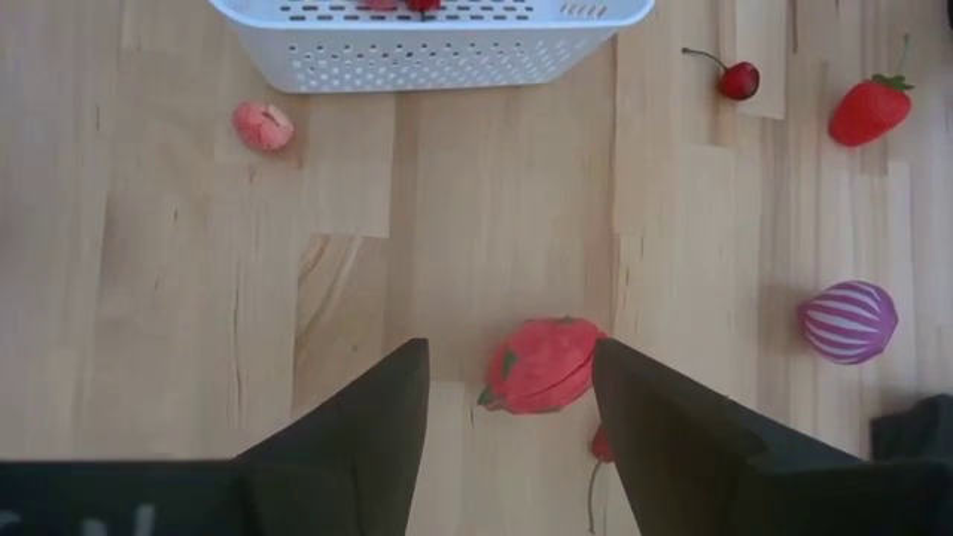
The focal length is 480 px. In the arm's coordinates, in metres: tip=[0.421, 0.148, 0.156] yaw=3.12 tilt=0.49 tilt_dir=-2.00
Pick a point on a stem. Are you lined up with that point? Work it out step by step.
Stem: at (703, 55)
Going straight down, the gripper lands at: (432, 329)
Offset right in the image ≈ 0.185 m
Offset up in the image ≈ 0.184 m
Image right, in the arm's axes = (cos(yaw), sin(yaw)) = (cos(3.12), sin(3.12)) = (-1.000, 0.022)
Image up, in the arm's axes = (-sin(yaw), cos(yaw)) = (-0.022, -1.000)
Move = offset right * image right + offset up * image up = 0.185 * (-1.000, 0.022) + 0.184 * (-0.022, -1.000) = (-0.189, -0.180) m
New position = tip + move = (0.421, 0.148) + (-0.189, -0.180) = (0.232, -0.032) m
Length of the move = sqrt((-0.189)^2 + (-0.180)^2) = 0.261 m
Lined up (within 0.02 m)? 0.261 >= 0.02, so no
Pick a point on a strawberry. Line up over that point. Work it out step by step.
Strawberry: at (870, 109)
Going straight down, the gripper lands at: (432, 329)
Offset right in the image ≈ 0.299 m
Offset up in the image ≈ 0.148 m
Image right, in the arm's axes = (cos(yaw), sin(yaw)) = (cos(3.12), sin(3.12)) = (-1.000, 0.022)
Image up, in the arm's axes = (-sin(yaw), cos(yaw)) = (-0.022, -1.000)
Move = offset right * image right + offset up * image up = 0.299 * (-1.000, 0.022) + 0.148 * (-0.022, -1.000) = (-0.302, -0.141) m
New position = tip + move = (0.421, 0.148) + (-0.302, -0.141) = (0.119, 0.007) m
Length of the move = sqrt((-0.302)^2 + (-0.141)^2) = 0.333 m
Already lined up (within 0.02 m)? 0.333 >= 0.02, so no
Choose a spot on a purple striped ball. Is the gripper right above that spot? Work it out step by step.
Purple striped ball: at (849, 322)
Going straight down, the gripper lands at: (432, 329)
Offset right in the image ≈ 0.258 m
Offset up in the image ≈ 0.004 m
Image right, in the arm's axes = (cos(yaw), sin(yaw)) = (cos(3.12), sin(3.12)) = (-1.000, 0.022)
Image up, in the arm's axes = (-sin(yaw), cos(yaw)) = (-0.022, -1.000)
Move = offset right * image right + offset up * image up = 0.258 * (-1.000, 0.022) + 0.004 * (-0.022, -1.000) = (-0.258, 0.002) m
New position = tip + move = (0.421, 0.148) + (-0.258, 0.002) = (0.163, 0.150) m
Length of the move = sqrt((-0.258)^2 + 0.002^2) = 0.258 m
Lined up (within 0.02 m)? 0.258 >= 0.02, so no
